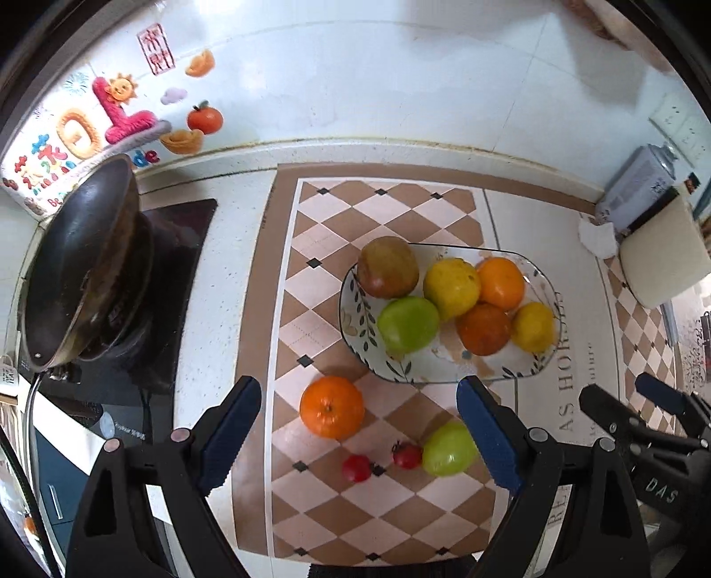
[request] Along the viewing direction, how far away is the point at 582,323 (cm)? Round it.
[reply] 30
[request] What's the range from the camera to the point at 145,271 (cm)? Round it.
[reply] 27
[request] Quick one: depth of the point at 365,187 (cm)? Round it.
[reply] 37
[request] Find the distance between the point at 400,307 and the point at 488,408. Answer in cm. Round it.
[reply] 17
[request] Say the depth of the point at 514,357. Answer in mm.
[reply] 278
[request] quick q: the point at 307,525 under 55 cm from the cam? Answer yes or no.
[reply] yes
